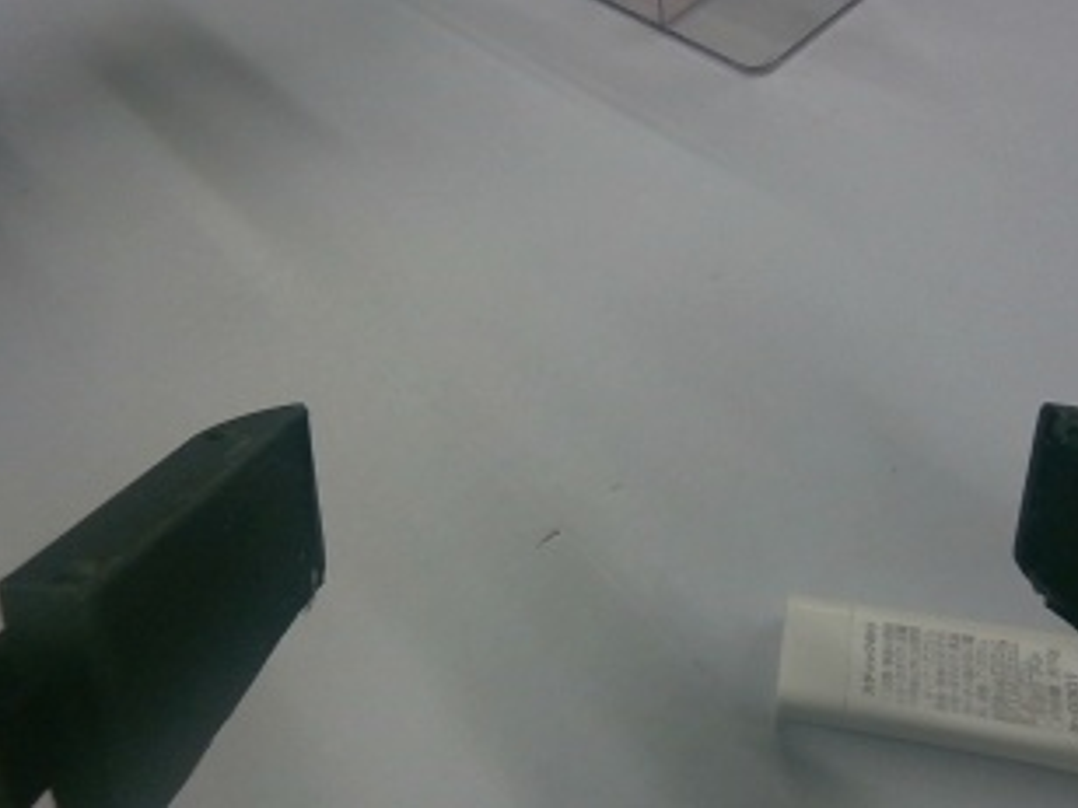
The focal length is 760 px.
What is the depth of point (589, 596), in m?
0.162
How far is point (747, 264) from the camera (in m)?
0.203
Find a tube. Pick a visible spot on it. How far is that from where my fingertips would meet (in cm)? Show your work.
Where the fingertips would meet: pixel (660, 431), depth ≈ 11.2 cm
Tube: pixel (978, 694), depth ≈ 12.3 cm
Forward = object depth − fingertip depth = 12.3 − 11.2 = 1.1 cm
Right of the fingertips ≈ 5.3 cm
Down from the fingertips ≈ 4.3 cm
Distance = √(forward² + right² + down²) = √(1.1² + 5.3² + 4.3²) = 6.9 cm
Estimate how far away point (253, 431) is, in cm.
8.2
